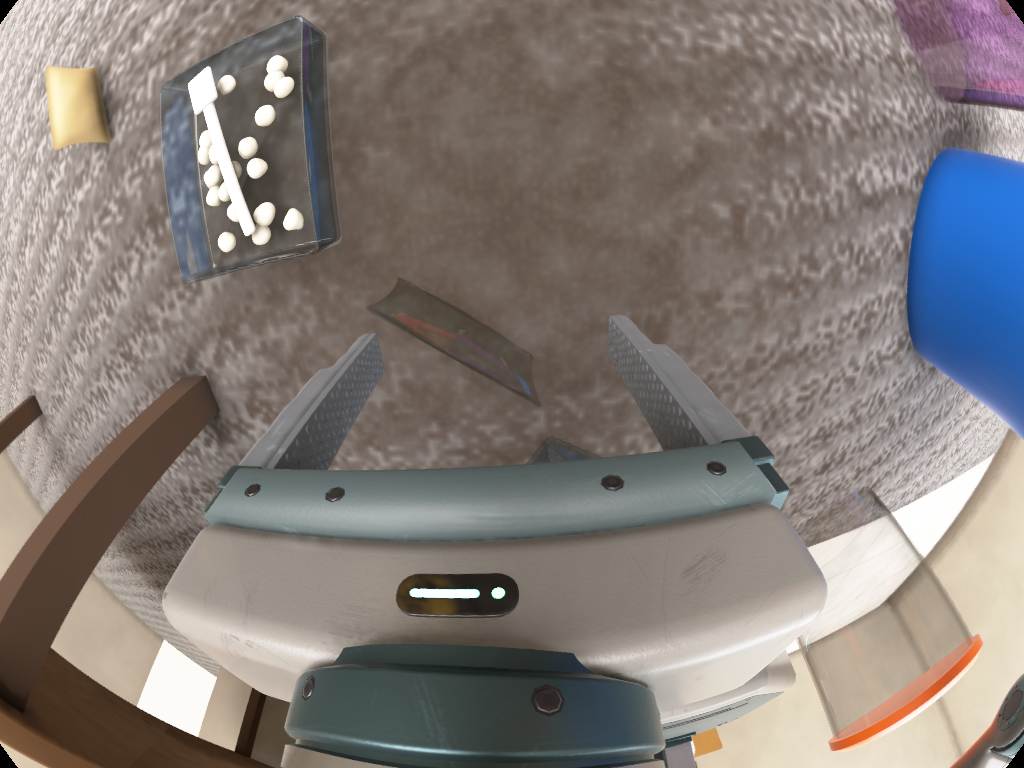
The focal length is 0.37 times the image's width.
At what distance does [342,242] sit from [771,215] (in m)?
0.396

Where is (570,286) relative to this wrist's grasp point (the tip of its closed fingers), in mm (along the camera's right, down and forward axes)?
(61, -61, 107)

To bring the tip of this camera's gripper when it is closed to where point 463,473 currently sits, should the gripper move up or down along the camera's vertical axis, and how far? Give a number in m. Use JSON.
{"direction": "down", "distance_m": 0.042}

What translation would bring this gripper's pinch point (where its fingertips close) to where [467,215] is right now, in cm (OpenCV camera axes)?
(-2.5, -11.3, 7.6)

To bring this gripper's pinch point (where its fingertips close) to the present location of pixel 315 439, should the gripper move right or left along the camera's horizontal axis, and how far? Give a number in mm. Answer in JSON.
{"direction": "left", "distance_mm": 63}

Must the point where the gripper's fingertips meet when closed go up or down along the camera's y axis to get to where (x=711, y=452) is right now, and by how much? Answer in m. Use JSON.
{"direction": "down", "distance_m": 0.038}

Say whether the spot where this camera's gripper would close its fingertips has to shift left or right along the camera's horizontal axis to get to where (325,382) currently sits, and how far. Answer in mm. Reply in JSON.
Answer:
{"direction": "left", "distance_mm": 69}

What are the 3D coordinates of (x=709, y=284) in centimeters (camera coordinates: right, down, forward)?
(18.5, -9.3, 31.1)

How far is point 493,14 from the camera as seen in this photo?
19.6 cm

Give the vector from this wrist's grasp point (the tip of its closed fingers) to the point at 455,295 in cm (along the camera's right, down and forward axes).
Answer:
(-3.8, -5.3, 10.9)

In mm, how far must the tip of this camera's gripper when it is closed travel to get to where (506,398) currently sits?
164

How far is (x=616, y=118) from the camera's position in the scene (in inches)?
9.54

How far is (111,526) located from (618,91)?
1.883 ft

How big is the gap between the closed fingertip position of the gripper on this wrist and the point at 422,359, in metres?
0.156

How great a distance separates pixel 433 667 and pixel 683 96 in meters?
0.368

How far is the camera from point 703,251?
296 mm

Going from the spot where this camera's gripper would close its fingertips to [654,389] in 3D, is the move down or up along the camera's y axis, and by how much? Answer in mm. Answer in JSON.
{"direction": "down", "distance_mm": 25}

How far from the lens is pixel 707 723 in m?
0.386

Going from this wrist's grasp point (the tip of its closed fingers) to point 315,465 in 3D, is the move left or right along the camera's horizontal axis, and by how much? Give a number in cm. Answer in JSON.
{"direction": "left", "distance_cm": 6.2}

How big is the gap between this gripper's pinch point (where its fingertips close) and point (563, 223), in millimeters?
145
